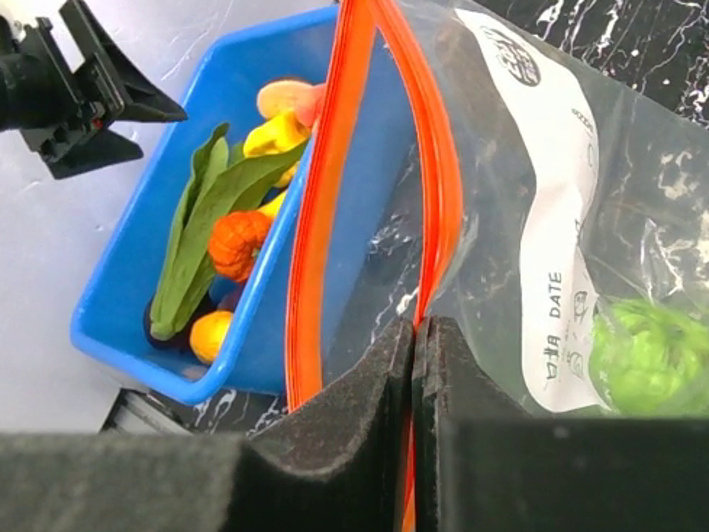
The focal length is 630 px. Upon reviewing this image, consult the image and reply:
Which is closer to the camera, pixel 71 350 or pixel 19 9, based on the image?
pixel 19 9

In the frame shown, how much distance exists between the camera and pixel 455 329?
0.134 metres

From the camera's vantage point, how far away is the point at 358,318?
601 mm

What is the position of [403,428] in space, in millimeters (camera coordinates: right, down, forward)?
(10, 31, 122)

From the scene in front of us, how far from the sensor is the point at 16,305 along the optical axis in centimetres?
74.6

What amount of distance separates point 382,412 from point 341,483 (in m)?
0.031

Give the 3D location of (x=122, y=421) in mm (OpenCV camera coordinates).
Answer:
(-280, 191, 826)

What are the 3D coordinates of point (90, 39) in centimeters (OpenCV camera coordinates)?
(-19.7, -17.2, 50.7)

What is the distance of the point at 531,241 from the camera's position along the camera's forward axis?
0.171 meters

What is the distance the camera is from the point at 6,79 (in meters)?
0.481

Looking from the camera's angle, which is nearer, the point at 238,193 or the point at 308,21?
the point at 308,21

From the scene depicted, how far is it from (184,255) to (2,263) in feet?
0.682

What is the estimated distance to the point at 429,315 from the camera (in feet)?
0.469

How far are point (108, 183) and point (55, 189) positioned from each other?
0.056 meters

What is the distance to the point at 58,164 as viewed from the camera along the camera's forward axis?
1.827 feet

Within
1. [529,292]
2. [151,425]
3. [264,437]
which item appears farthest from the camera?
[151,425]

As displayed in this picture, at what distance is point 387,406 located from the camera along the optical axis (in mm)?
99

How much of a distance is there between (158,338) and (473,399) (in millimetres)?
632

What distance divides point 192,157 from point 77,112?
269 mm

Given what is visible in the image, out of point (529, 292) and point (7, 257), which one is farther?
point (7, 257)

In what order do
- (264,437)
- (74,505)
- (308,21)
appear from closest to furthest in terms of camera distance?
(74,505), (264,437), (308,21)

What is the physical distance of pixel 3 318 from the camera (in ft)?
2.428

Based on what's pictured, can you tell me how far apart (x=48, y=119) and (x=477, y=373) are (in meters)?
0.494
